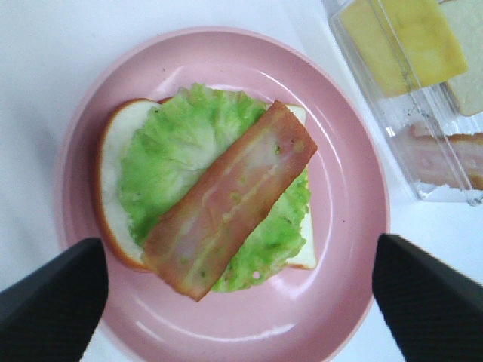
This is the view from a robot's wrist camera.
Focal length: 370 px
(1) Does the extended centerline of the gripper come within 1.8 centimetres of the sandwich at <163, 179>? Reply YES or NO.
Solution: NO
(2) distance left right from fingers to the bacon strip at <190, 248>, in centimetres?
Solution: Left by 2.5 centimetres
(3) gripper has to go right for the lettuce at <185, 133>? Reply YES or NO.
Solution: NO
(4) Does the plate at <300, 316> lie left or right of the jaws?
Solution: Right
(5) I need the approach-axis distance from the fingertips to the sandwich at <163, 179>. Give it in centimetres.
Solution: About 8.4 centimetres
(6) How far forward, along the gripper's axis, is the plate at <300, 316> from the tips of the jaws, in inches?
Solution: About 3.6 inches
